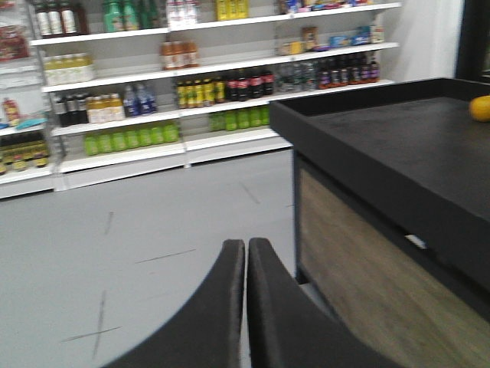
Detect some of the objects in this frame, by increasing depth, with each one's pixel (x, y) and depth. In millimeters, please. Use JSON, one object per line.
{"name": "green bottle", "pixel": [113, 18], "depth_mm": 2640}
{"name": "white shelf", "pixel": [120, 34], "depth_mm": 2649}
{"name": "green bottle", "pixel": [130, 15], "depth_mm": 2673}
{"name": "white shelf", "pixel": [72, 162], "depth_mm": 2686}
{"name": "green bottle", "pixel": [91, 148], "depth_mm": 2727}
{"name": "green bottle", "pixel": [143, 15], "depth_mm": 2794}
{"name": "green bottle", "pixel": [132, 136], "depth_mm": 2990}
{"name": "green bottle", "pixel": [144, 132], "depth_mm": 3005}
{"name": "green bottle", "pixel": [156, 131], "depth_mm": 3029}
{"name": "green bottle", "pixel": [230, 124], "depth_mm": 3216}
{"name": "green bottle", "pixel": [243, 122], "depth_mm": 3236}
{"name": "green bottle", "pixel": [255, 119], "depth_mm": 3254}

